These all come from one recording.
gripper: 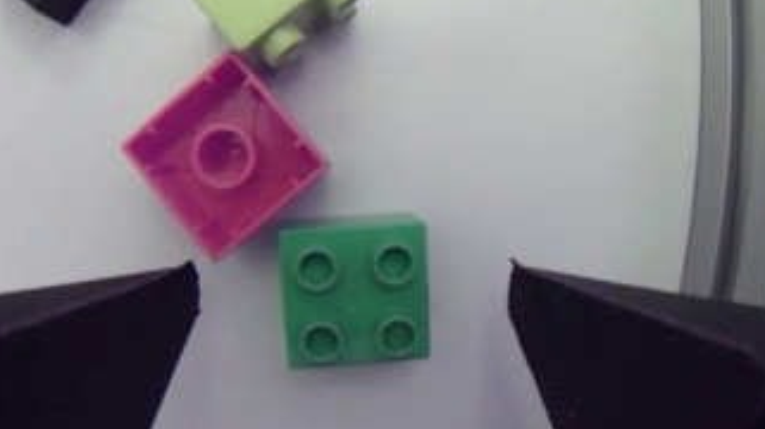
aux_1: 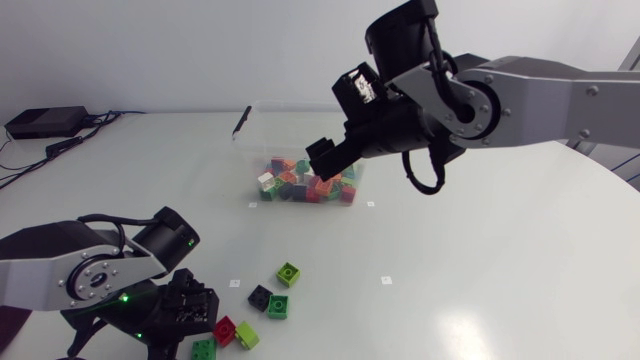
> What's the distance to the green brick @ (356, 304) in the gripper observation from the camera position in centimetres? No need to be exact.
11 centimeters
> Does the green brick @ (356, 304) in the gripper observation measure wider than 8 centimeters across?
no
